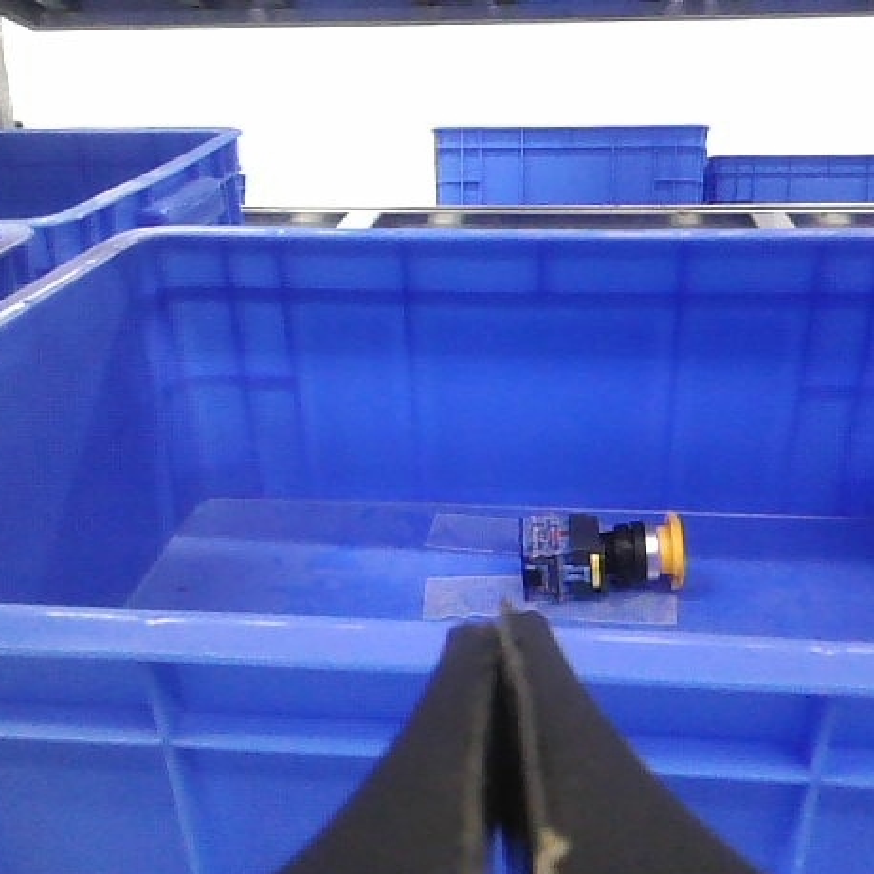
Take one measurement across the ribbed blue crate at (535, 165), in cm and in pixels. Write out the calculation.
Physical size ≈ 43.1 cm
Edges: (437, 167), (704, 164)
Size in the image = √((704 - 437)² + (167 - 164)²) = 267 px
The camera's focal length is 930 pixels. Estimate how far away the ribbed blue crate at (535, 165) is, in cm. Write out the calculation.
Depth = focal length · physical size / size in the image = 930 · 43.1 / 267 = 150.1 cm
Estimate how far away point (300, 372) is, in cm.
50.9
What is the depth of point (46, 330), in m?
0.395
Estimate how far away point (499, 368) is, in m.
0.498
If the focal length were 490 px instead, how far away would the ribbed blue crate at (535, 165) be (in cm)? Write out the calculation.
Depth = focal length · physical size / size in the image = 490 · 43.1 / 267 = 79.1 cm
